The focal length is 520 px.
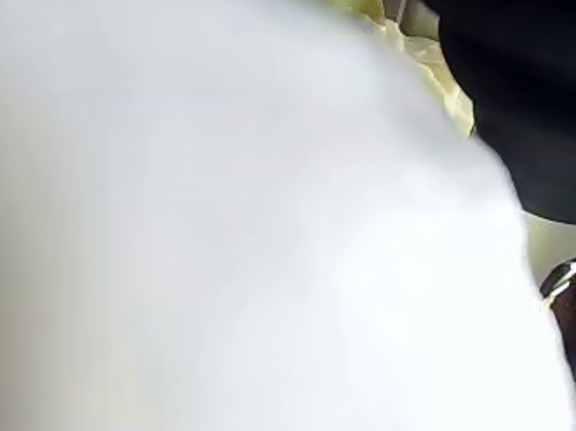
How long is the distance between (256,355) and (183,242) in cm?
1.1

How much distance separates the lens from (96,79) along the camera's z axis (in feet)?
0.143

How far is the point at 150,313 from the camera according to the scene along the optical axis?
0.136 feet

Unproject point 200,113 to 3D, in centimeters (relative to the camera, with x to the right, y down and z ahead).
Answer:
(-0.7, -0.9, 4.5)

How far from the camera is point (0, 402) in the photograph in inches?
1.51

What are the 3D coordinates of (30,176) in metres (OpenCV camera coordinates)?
(-0.019, -0.003, 0.041)

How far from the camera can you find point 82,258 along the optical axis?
0.041 meters

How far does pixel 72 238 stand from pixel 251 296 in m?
0.014

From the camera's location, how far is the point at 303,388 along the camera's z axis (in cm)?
4.4

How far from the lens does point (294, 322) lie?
0.146 ft

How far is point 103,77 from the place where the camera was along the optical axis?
44 mm

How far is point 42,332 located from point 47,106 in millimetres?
17

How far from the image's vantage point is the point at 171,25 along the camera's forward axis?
4.6cm

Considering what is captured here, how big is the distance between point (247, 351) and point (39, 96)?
0.084ft

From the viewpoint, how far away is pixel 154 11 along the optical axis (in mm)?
46

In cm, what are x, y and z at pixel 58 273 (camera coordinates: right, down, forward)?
(-1.6, 0.4, 4.0)
